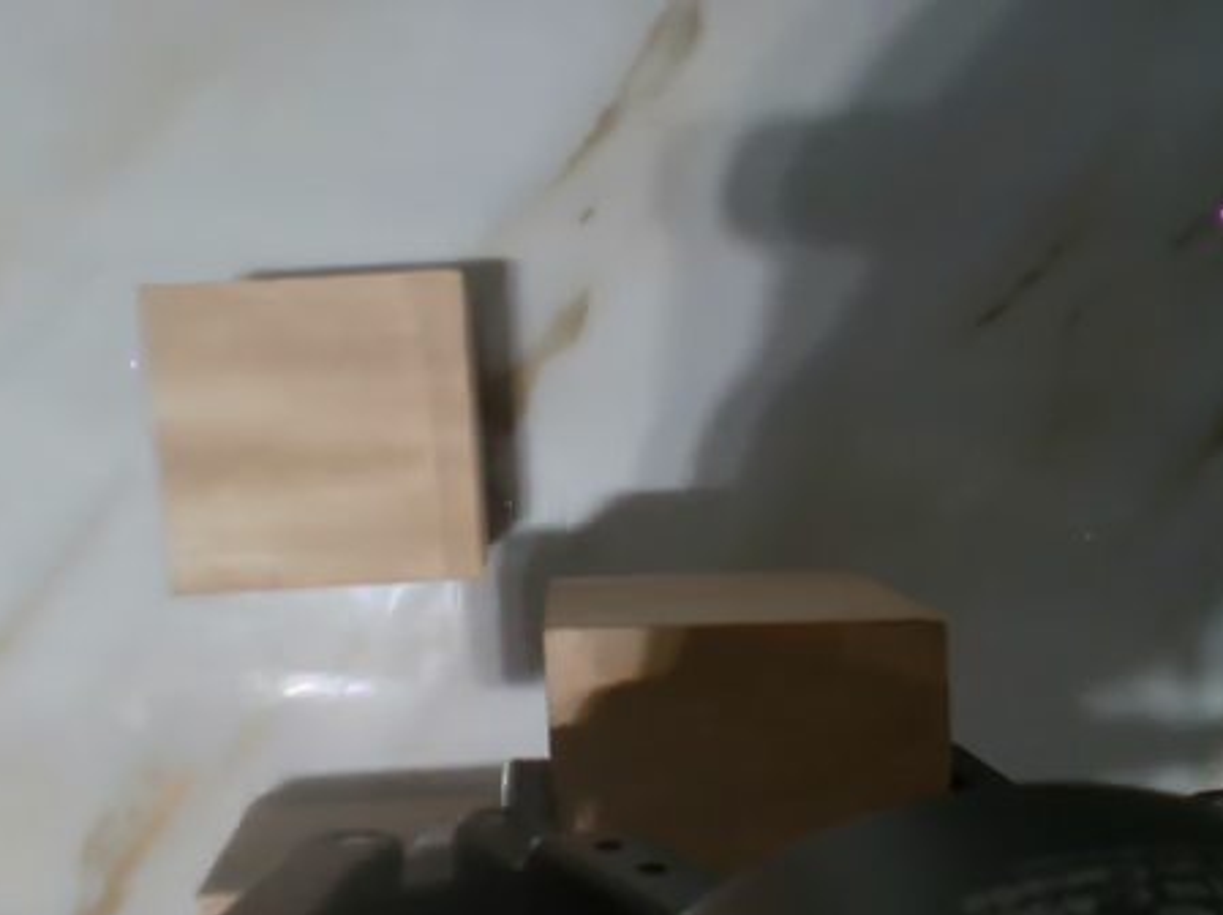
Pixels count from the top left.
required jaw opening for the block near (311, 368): 5.9 cm
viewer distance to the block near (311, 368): 22.9 cm
